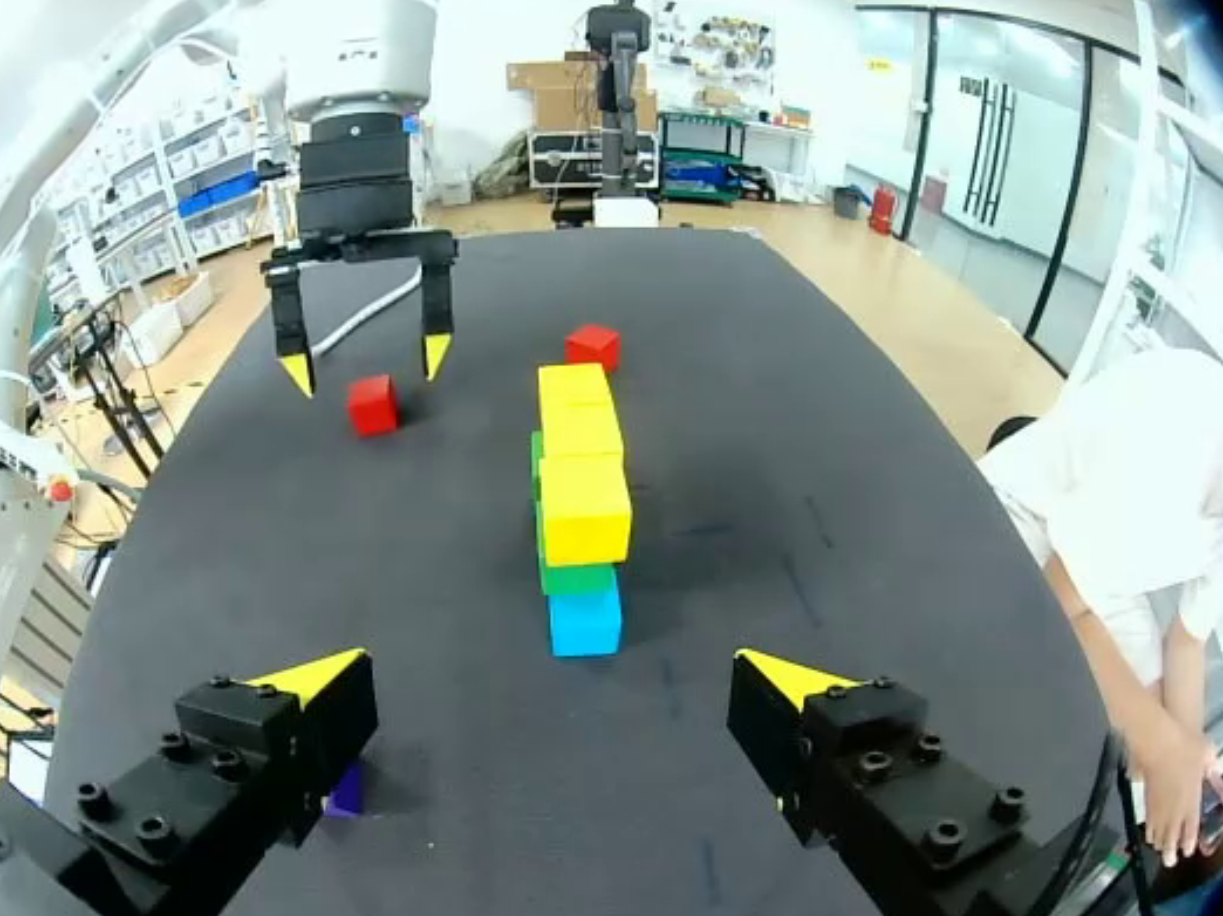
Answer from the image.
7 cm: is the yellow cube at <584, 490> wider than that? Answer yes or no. no
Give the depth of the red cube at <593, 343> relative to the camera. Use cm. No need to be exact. about 36 cm
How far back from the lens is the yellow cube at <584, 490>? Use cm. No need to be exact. about 17 cm
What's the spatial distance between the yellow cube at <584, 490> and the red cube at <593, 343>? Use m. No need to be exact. about 0.21 m
